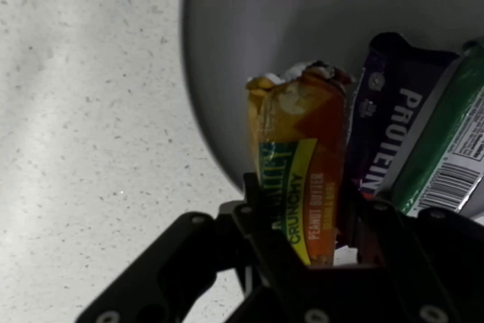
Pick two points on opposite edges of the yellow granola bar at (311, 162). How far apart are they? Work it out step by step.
Real span: about 3.9 cm
Edges: (253, 159), (343, 165)
Apparent span = sqrt((343 - 253)^2 + (165 - 159)^2) = 90 px
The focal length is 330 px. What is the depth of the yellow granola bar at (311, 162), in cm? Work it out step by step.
Distance = focal length * real span / apparent span = 330 * 3.9 / 90 = 14.3 cm
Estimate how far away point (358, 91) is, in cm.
17.7
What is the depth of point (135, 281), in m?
0.089
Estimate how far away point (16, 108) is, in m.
0.181
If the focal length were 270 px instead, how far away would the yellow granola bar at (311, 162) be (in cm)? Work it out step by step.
Distance = focal length * real span / apparent span = 270 * 3.9 / 90 = 11.7 cm
